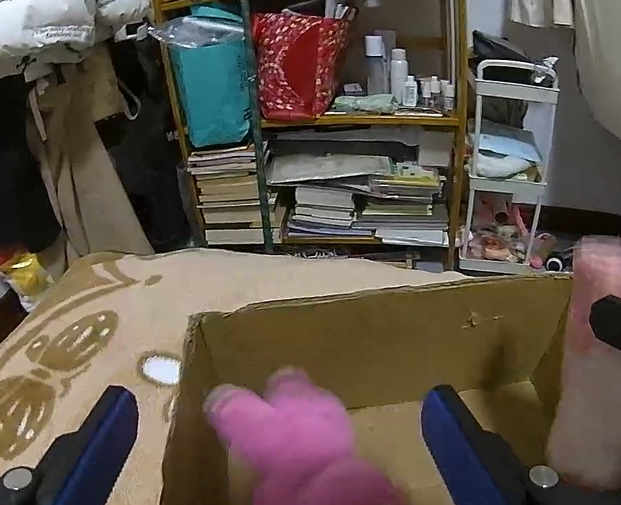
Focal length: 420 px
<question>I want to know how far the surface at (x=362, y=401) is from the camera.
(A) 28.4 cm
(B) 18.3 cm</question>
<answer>(A) 28.4 cm</answer>
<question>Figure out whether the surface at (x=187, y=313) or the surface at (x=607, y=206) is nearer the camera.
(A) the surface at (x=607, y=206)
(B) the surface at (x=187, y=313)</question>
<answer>(B) the surface at (x=187, y=313)</answer>
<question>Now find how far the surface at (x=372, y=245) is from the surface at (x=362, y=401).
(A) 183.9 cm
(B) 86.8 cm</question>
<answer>(B) 86.8 cm</answer>
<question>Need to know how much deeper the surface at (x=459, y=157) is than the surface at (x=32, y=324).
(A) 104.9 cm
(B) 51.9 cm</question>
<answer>(B) 51.9 cm</answer>
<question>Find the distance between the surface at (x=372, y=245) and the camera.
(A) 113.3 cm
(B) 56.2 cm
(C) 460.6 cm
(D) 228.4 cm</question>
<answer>(A) 113.3 cm</answer>
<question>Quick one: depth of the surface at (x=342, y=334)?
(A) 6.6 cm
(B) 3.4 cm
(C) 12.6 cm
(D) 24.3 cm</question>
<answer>(D) 24.3 cm</answer>
